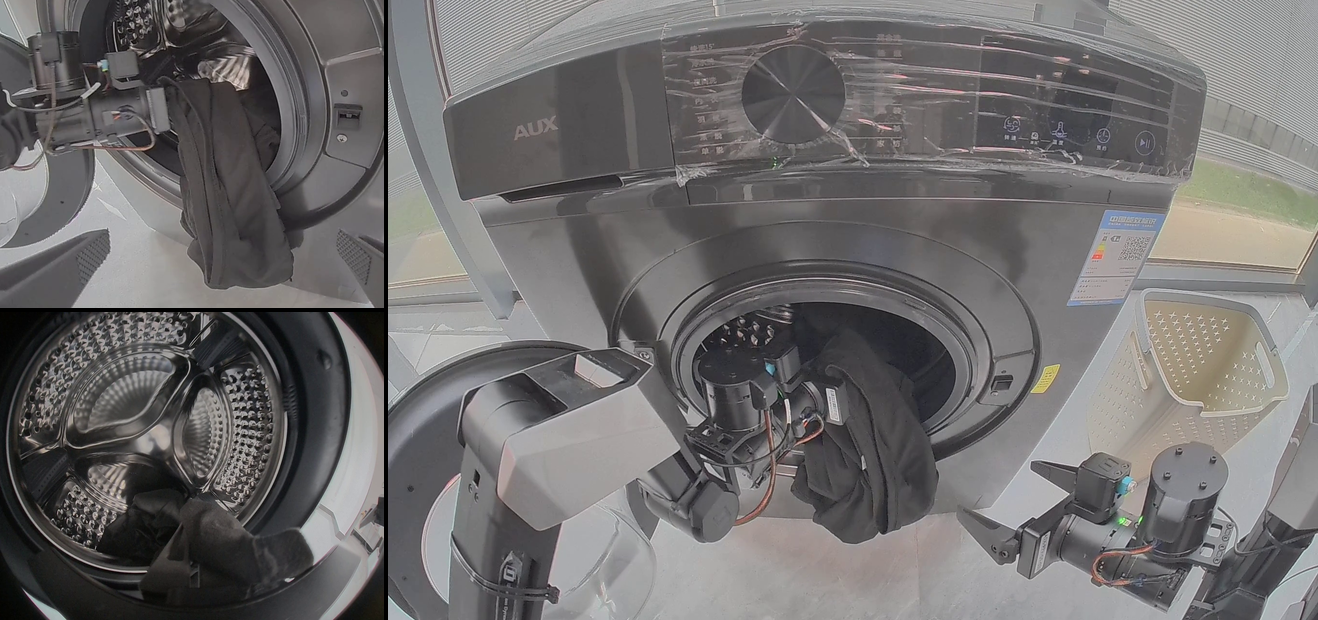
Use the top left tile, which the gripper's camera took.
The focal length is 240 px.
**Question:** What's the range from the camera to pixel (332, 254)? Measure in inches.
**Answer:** From the lens, pixel (332, 254) is about 11.9 in away.

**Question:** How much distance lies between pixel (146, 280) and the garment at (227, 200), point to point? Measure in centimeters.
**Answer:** Pixel (146, 280) and the garment at (227, 200) sit about 46.1 cm from each other.

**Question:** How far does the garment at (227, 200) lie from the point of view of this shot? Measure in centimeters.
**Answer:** Along the camera's viewing axis, the garment at (227, 200) is 27.8 cm out.

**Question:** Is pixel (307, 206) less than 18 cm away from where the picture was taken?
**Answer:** No.

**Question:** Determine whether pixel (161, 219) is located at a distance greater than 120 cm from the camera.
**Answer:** No.

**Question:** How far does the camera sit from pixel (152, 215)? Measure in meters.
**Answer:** The camera is separated from pixel (152, 215) by 0.604 m.

